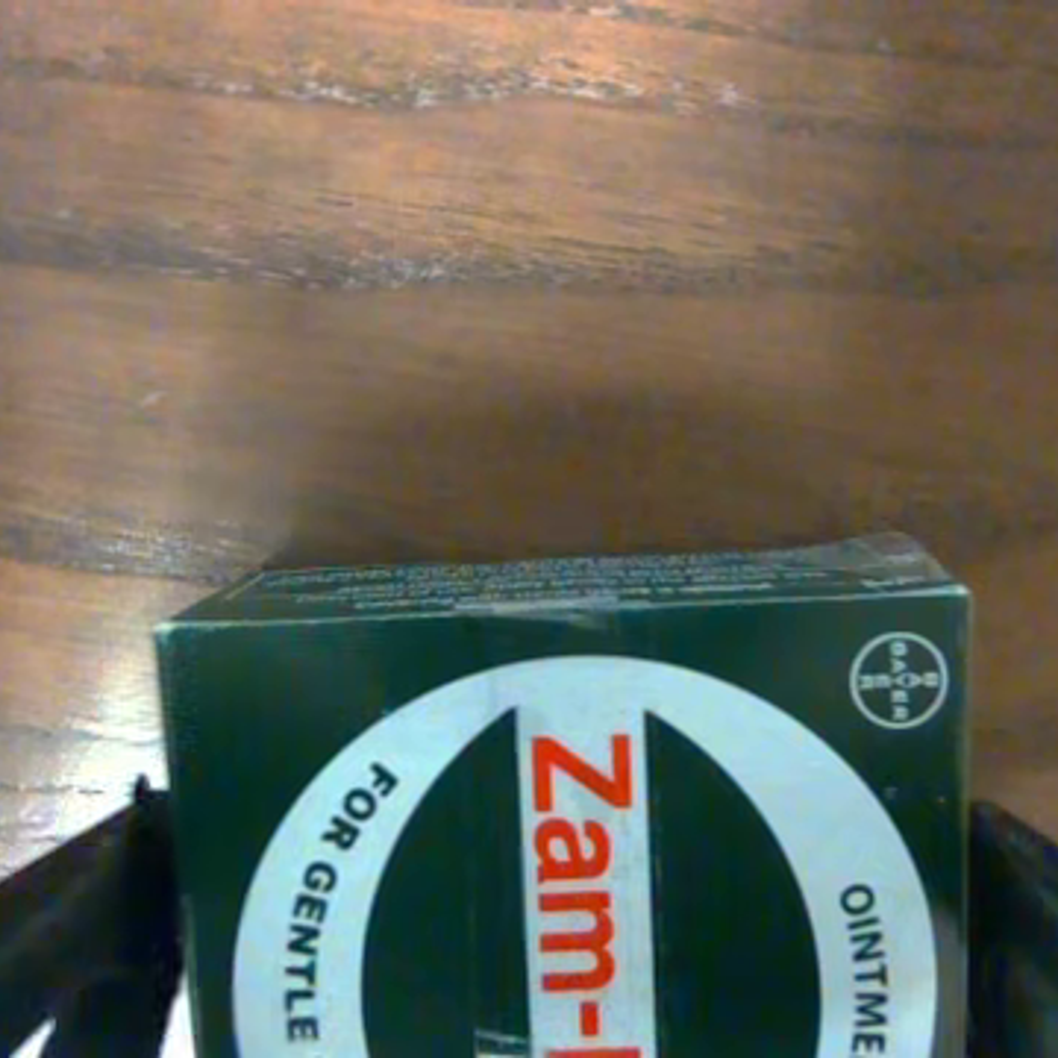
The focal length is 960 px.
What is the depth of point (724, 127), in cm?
9.5
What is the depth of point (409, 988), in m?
0.075
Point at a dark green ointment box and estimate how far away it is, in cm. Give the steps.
Location: (568, 783)
Edge pixels: (174, 797), (965, 797)
Apparent size = 965 - 174 = 791 px
Real size ≈ 6.2 cm
Depth = focal length * real size / apparent size = 960 * 6.2 / 791 = 7.5 cm
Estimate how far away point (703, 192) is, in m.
0.095
